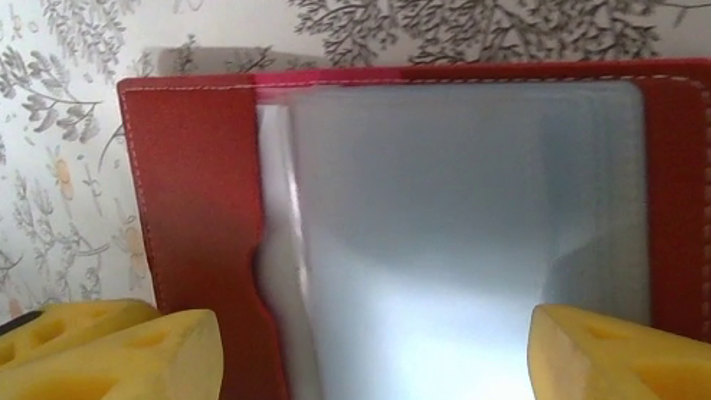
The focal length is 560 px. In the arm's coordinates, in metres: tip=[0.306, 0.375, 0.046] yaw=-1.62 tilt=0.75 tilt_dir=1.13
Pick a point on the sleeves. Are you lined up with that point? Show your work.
Sleeves: pixel (465, 207)
Spot straight below the gripper: (453, 282)
Gap right in the image ≈ 0.002 m
Gap up in the image ≈ 0.016 m
Image right, in the arm's axes = (cos(yaw), sin(yaw)) = (cos(-1.62), sin(-1.62)) = (-0.049, -0.999)
Image up, in the arm's axes = (-sin(yaw), cos(yaw)) = (0.999, -0.049)
Move = gap right × image right + gap up × image up = 0.002 × (-0.049, -0.999) + 0.016 × (0.999, -0.049) = (0.016, -0.003) m
Target = tip + move = (0.306, 0.375) + (0.016, -0.003) = (0.322, 0.372) m
Length of the move = √(0.016² + (-0.003)²) = 0.016 m
Lined up (within 0.02 m)? 0.016 < 0.02, so yes
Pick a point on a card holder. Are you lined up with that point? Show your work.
Card holder: pixel (199, 207)
Spot straight below the gripper: (453, 282)
Gap right in the image ≈ -0.078 m
Gap up in the image ≈ 0.001 m
Image right, in the arm's axes = (cos(yaw), sin(yaw)) = (cos(-1.62), sin(-1.62)) = (-0.049, -0.999)
Image up, in the arm's axes = (-sin(yaw), cos(yaw)) = (0.999, -0.049)
Move = gap right × image right + gap up × image up = -0.078 × (-0.049, -0.999) + 0.001 × (0.999, -0.049) = (0.005, 0.078) m
Target = tip + move = (0.306, 0.375) + (0.005, 0.078) = (0.311, 0.453) m
Length of the move = √(0.005² + 0.078²) = 0.078 m
Lined up (within 0.02 m)? 0.078 ≥ 0.02, so no
